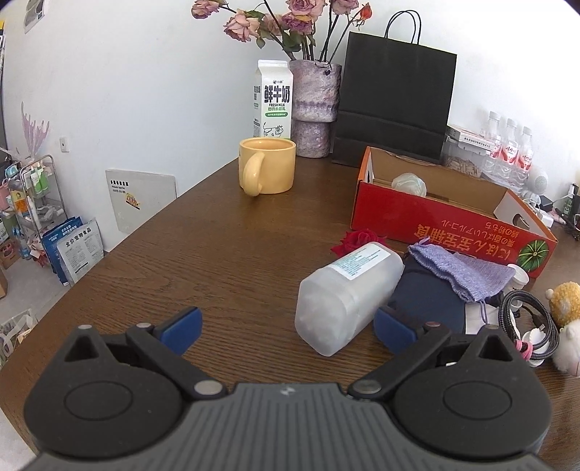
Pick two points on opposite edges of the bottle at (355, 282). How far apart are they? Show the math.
Actual size: about 10.0 cm
Endpoints: (299, 336), (390, 249)
Size in pixels = sqrt((390 - 299)^2 + (336 - 249)^2) = 126 px
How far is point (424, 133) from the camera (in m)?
0.53
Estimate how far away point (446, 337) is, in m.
0.08
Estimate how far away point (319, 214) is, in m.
0.39
